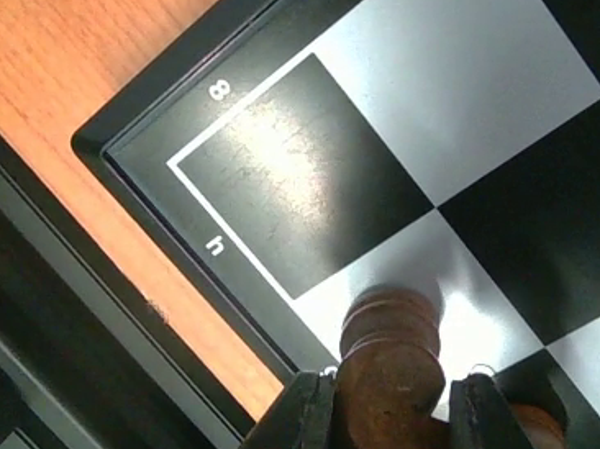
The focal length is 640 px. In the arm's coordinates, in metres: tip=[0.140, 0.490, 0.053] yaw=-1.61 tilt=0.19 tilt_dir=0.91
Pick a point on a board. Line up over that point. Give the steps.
Board: at (568, 82)
Where the gripper would land: (394, 408)
Gap right in the picture ≈ 0.023 m
Gap up in the picture ≈ 0.046 m
Picture right, in the arm's axes = (cos(yaw), sin(yaw)) = (cos(-1.61), sin(-1.61)) = (-0.039, -0.999)
Picture up, in the arm's axes = (-sin(yaw), cos(yaw)) = (0.999, -0.039)
Move = gap right × picture right + gap up × picture up = 0.023 × (-0.039, -0.999) + 0.046 × (0.999, -0.039) = (0.045, -0.025) m
Goal = tip + move = (0.140, 0.490) + (0.045, -0.025) = (0.185, 0.465) m
Distance to move = √(0.045² + (-0.025)²) = 0.051 m
Lined up to begin with (within 0.02 m)? 0.051 ≥ 0.02, so no
